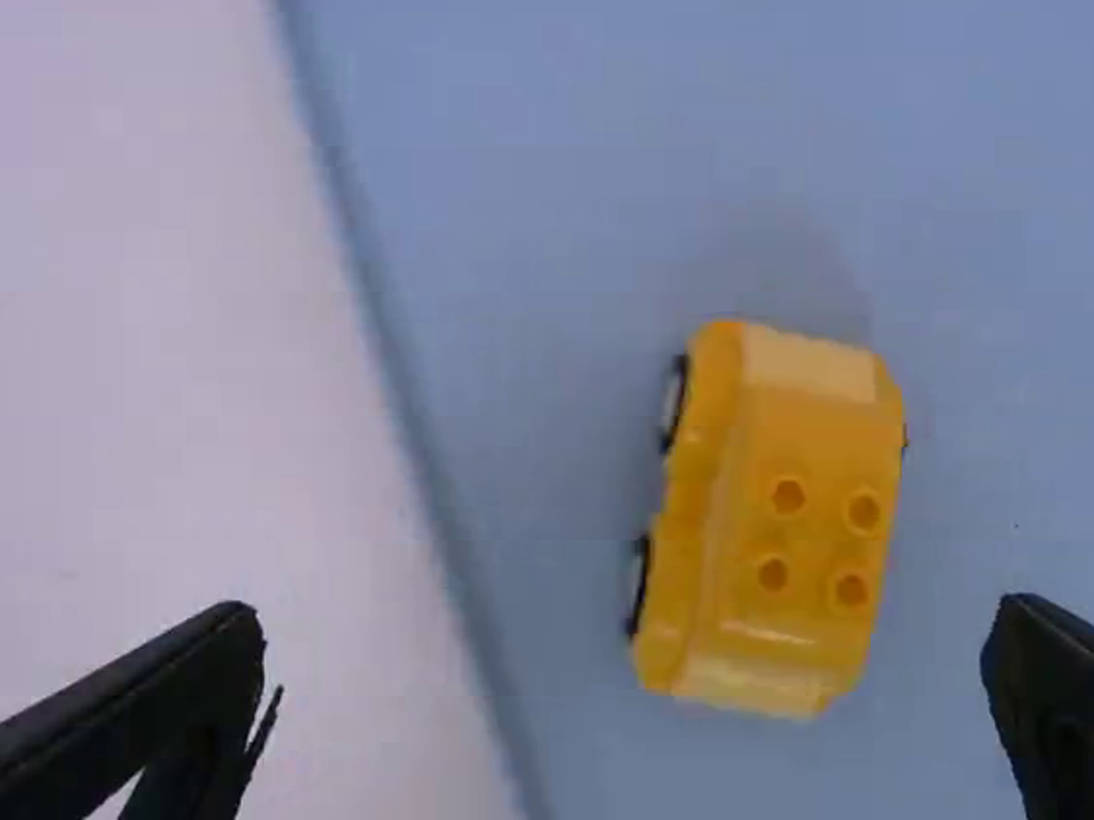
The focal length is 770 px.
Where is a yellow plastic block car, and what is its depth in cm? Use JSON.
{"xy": [784, 432], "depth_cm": 16.9}
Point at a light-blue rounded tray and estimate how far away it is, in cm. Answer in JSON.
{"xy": [918, 121], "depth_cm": 22.8}
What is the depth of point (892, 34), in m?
0.23
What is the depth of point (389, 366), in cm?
21.1
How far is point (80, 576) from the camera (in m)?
0.20
